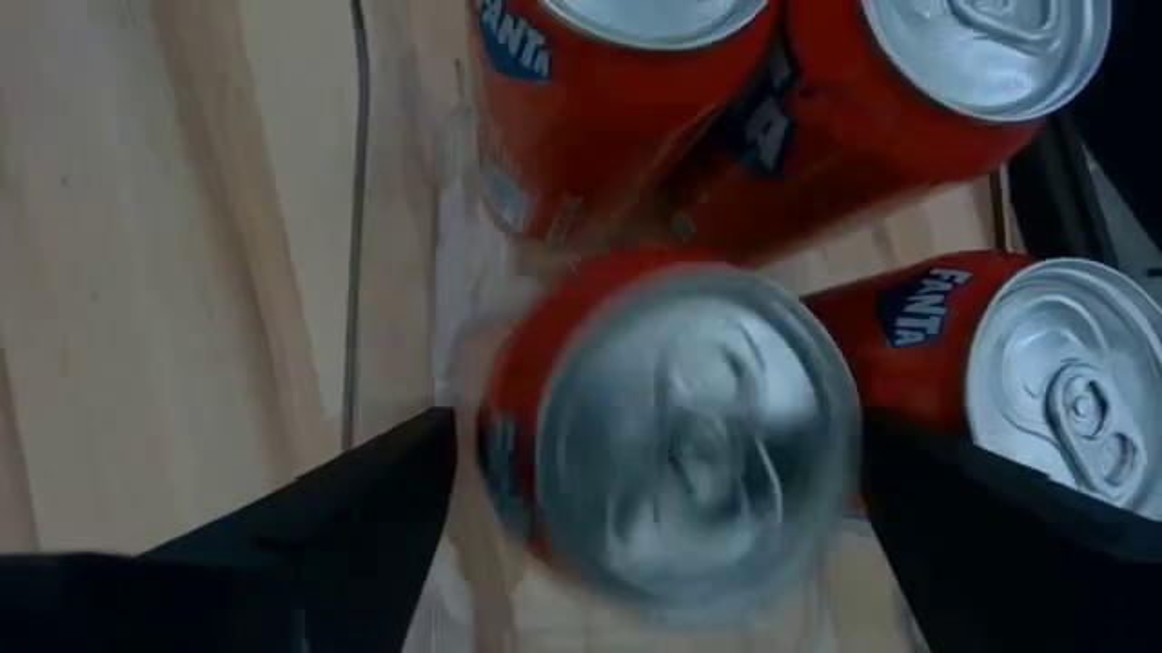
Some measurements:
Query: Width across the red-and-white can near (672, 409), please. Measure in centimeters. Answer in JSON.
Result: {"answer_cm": 6.0}
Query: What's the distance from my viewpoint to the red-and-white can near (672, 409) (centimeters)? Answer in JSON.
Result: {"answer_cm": 8.7}
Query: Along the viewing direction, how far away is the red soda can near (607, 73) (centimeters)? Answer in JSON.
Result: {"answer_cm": 10.5}
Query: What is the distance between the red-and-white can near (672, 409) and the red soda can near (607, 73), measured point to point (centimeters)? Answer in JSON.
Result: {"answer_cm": 6.1}
